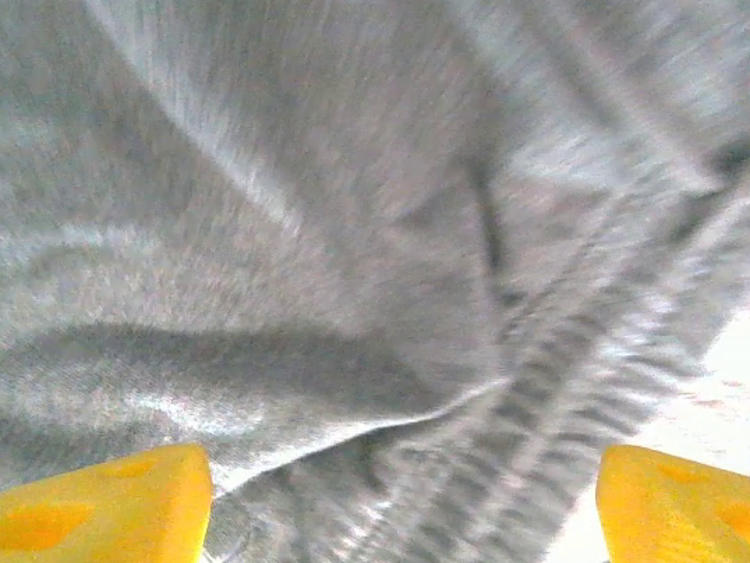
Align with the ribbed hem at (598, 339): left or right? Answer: right
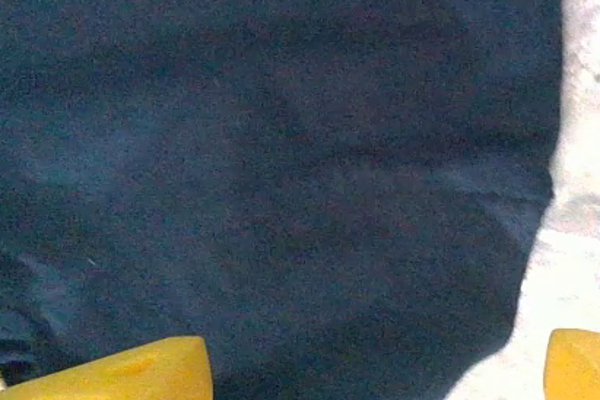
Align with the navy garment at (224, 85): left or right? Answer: left
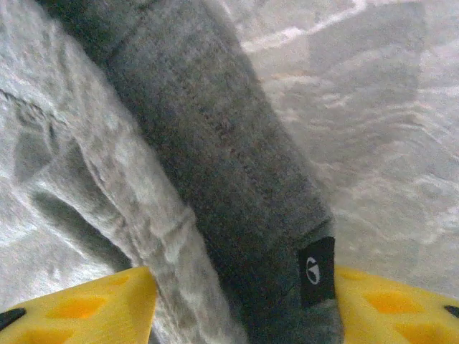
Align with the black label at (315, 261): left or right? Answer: right
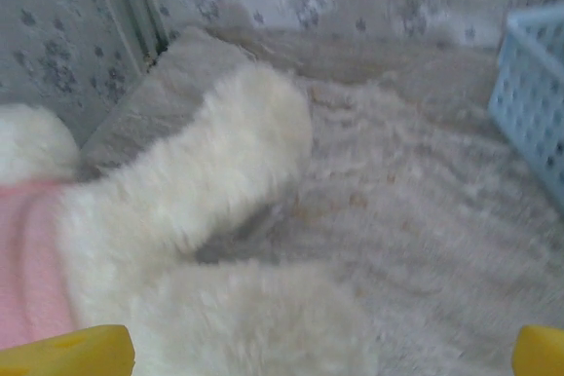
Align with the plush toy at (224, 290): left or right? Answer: left
